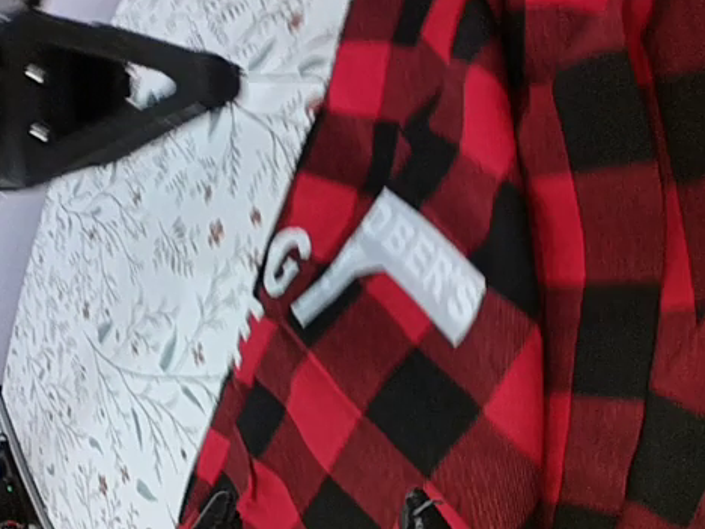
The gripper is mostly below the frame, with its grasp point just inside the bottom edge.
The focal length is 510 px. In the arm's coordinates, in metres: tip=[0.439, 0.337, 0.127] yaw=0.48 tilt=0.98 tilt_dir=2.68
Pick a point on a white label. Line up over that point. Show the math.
White label: at (393, 243)
Going straight down, the gripper lands at: (493, 457)
Offset right in the picture ~ -0.043 m
Offset up in the picture ~ 0.089 m
Picture right, in the arm's axes = (cos(yaw), sin(yaw)) = (cos(0.48), sin(0.48)) = (0.887, 0.462)
Picture up, in the arm's axes = (-sin(yaw), cos(yaw)) = (-0.462, 0.887)
Move = offset right * picture right + offset up * picture up = -0.043 * (0.887, 0.462) + 0.089 * (-0.462, 0.887) = (-0.079, 0.059) m
Goal = tip + move = (0.439, 0.337) + (-0.079, 0.059) = (0.360, 0.396) m
Distance to move = sqrt((-0.079)**2 + 0.059**2) = 0.099 m
Lined up before the move (within 0.02 m)? 0.099 >= 0.02, so no
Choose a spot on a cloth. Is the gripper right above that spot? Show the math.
Cloth: at (558, 77)
Going straight down, the gripper lands at: (493, 457)
Offset right in the picture ~ 0.045 m
Offset up in the picture ~ 0.124 m
Picture right, in the arm's axes = (cos(yaw), sin(yaw)) = (cos(0.48), sin(0.48)) = (0.887, 0.462)
Picture up, in the arm's axes = (-sin(yaw), cos(yaw)) = (-0.462, 0.887)
Move = offset right * picture right + offset up * picture up = 0.045 * (0.887, 0.462) + 0.124 * (-0.462, 0.887) = (-0.017, 0.131) m
Goal = tip + move = (0.439, 0.337) + (-0.017, 0.131) = (0.422, 0.468) m
Distance to move = sqrt((-0.017)**2 + 0.131**2) = 0.132 m
Lined up (within 0.02 m)? 0.132 >= 0.02, so no
